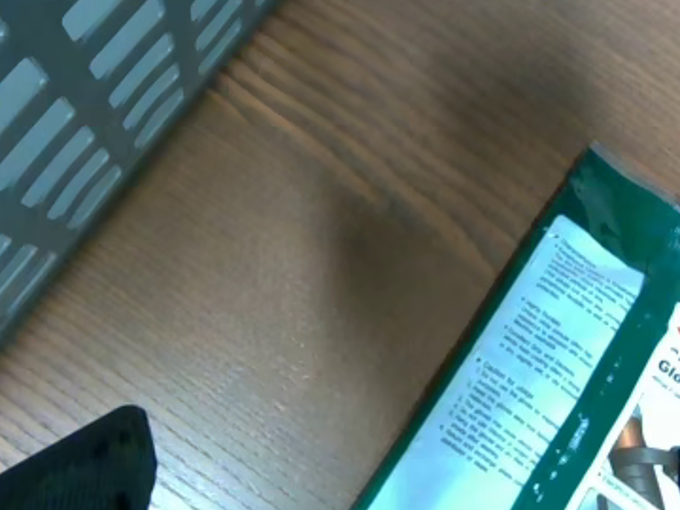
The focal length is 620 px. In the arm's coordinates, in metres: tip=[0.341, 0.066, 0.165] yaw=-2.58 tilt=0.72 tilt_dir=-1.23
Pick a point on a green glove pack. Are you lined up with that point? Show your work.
Green glove pack: at (643, 327)
Going straight down, the gripper lands at: (332, 402)
Offset right in the image ≈ 0.138 m
Offset up in the image ≈ 0.034 m
Image right, in the arm's axes = (cos(yaw), sin(yaw)) = (cos(-2.58), sin(-2.58)) = (-0.846, -0.533)
Image up, in the arm's axes = (-sin(yaw), cos(yaw)) = (0.533, -0.846)
Move = offset right * image right + offset up * image up = 0.138 * (-0.846, -0.533) + 0.034 * (0.533, -0.846) = (-0.099, -0.102) m
Goal = tip + move = (0.341, 0.066) + (-0.099, -0.102) = (0.242, -0.036) m
Distance to move = sqrt((-0.099)^2 + (-0.102)^2) = 0.142 m
Lined up (within 0.02 m)? 0.142 >= 0.02, so no
